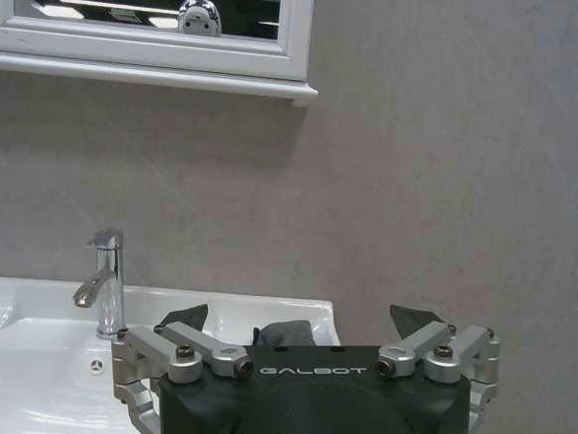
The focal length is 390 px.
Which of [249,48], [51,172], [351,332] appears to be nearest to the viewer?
[249,48]

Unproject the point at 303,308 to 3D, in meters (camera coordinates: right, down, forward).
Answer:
(0.028, 0.175, 0.731)

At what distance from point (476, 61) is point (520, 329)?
1.794 feet

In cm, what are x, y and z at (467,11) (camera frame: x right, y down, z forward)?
(31.7, -36.5, 68.6)

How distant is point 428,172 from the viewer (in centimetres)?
73.3

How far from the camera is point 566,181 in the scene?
751 millimetres

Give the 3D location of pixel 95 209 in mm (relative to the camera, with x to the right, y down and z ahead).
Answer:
(-361, -14, 701)

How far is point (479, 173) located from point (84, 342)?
783 millimetres

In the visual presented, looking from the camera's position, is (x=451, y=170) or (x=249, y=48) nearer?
(x=249, y=48)

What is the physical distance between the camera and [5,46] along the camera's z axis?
544 mm

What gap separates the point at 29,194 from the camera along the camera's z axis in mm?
689

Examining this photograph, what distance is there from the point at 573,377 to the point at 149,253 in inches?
36.55

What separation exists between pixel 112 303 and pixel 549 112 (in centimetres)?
87.2

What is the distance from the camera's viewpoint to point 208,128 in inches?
27.21

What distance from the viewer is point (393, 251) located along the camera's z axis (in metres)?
0.76

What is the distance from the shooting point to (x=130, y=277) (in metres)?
0.73

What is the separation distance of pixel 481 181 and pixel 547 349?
1.308 feet

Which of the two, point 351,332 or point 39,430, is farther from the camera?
point 351,332

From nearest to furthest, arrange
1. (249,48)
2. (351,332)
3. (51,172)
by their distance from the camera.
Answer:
(249,48), (51,172), (351,332)

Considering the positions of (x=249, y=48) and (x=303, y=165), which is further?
(x=303, y=165)

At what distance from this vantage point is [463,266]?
769mm

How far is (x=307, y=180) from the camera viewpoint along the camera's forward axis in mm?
720

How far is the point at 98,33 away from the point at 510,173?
752mm
